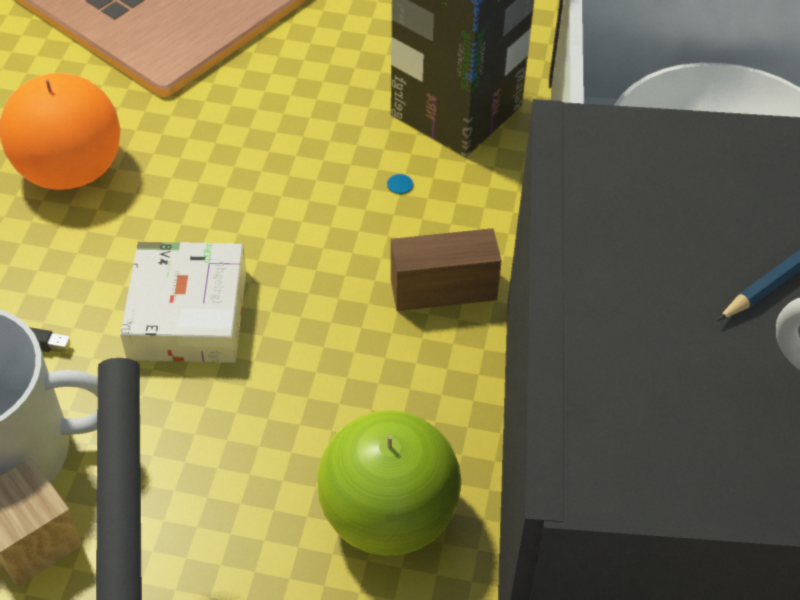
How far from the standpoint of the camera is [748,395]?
2.024 ft

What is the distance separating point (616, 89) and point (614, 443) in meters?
0.44

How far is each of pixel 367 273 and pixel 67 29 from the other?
13.51 inches

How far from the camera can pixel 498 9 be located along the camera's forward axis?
0.89m

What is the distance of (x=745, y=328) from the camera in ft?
2.10

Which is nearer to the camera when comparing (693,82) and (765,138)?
(765,138)

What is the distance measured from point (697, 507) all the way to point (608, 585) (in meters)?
0.06

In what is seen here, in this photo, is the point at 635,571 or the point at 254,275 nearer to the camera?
the point at 635,571

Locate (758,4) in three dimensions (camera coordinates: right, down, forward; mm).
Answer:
(249, -205, 906)

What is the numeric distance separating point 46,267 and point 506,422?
34.2cm

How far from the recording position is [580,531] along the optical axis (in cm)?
57.2

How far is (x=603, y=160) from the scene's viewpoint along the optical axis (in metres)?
0.71

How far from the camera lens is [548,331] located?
63.8cm

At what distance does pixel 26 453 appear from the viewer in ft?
2.48

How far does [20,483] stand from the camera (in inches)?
29.36

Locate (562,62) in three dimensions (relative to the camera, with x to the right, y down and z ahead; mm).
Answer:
(112, -163, 897)
